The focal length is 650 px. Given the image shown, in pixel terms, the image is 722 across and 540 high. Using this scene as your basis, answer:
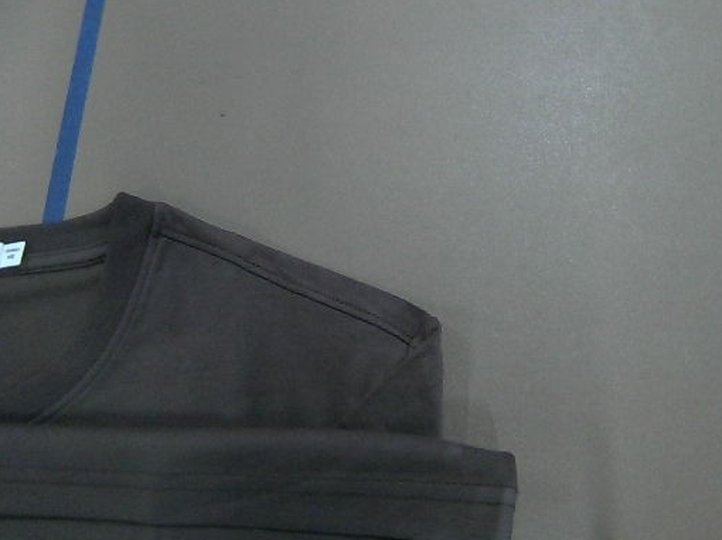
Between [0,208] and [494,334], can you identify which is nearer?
[494,334]

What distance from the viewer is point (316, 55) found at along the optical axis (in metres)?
0.316

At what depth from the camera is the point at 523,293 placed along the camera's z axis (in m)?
0.284

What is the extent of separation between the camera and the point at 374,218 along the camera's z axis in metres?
0.296

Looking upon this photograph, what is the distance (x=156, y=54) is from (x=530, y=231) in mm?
201

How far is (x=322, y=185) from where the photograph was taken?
301mm

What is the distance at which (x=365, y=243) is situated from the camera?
294 millimetres

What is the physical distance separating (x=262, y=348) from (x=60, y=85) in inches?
6.63

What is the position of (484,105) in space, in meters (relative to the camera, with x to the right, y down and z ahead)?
(0.058, -0.078, 0.304)

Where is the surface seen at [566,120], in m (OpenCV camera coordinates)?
(0.096, -0.069, 0.300)

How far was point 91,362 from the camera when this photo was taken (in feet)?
0.955

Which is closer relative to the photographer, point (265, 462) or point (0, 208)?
point (265, 462)

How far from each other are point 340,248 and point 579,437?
0.129 meters

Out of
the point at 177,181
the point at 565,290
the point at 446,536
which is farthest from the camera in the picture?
the point at 177,181

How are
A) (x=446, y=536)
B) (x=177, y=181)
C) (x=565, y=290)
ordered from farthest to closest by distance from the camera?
(x=177, y=181) > (x=565, y=290) > (x=446, y=536)

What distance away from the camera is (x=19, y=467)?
10.97 inches

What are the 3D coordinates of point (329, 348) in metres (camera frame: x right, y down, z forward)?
(-0.014, 0.034, 0.284)

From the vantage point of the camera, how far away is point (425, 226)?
11.56 inches

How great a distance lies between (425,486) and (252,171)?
159 millimetres

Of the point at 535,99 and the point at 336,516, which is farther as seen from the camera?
the point at 535,99

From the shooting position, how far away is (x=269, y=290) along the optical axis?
0.292m

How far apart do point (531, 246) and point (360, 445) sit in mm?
113

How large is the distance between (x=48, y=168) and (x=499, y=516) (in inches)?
10.07
